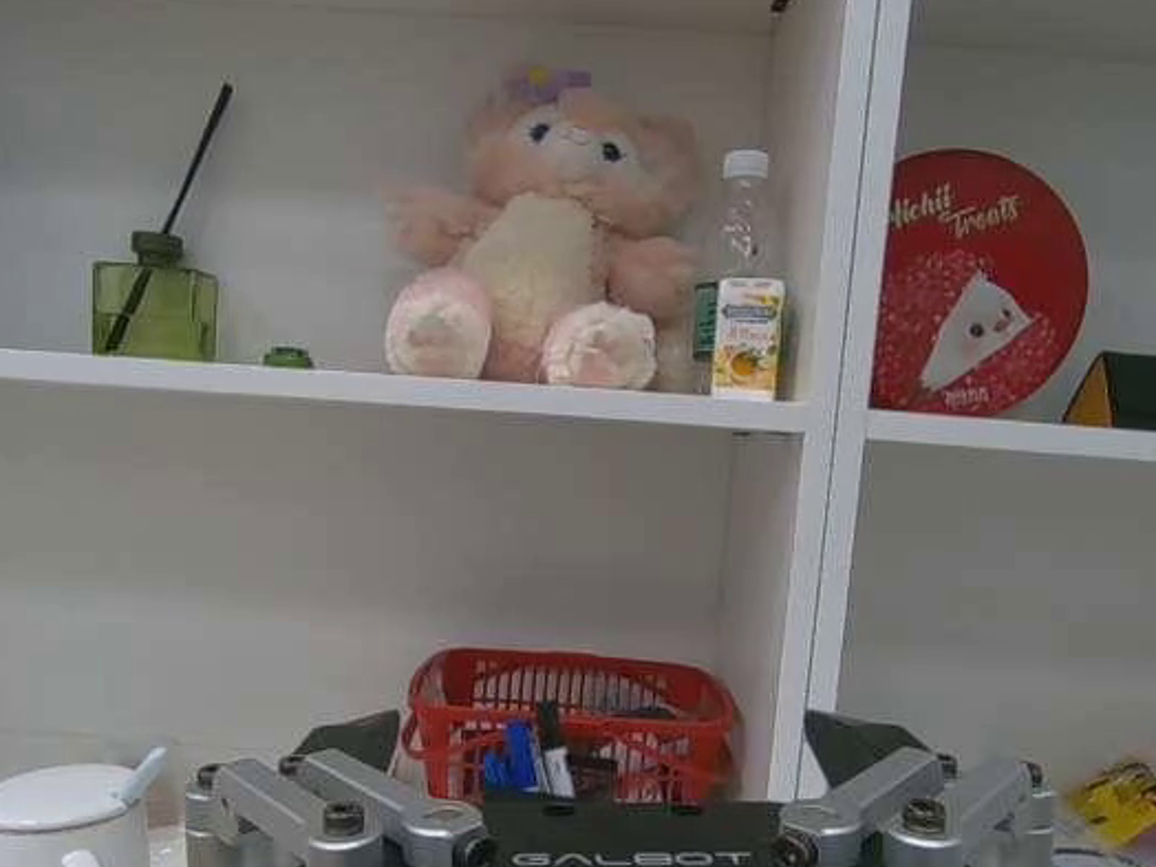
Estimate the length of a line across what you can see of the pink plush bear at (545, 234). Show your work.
Physical size ≈ 21.5 cm
Opposite edges: (399, 227), (681, 242)
Size in the image = sqrt((681 - 399)^2 + (242 - 227)^2) = 282 px
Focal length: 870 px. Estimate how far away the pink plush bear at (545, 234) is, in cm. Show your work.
Distance from the camera = focal length * physical size / size in the image = 870 * 21.5 / 282 = 66.3 cm
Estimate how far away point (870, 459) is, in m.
0.774
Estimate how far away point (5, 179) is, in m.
0.754
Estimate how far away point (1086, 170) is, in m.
0.733
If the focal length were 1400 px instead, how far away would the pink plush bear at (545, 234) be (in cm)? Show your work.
Distance from the camera = focal length * physical size / size in the image = 1400 * 21.5 / 282 = 106.7 cm
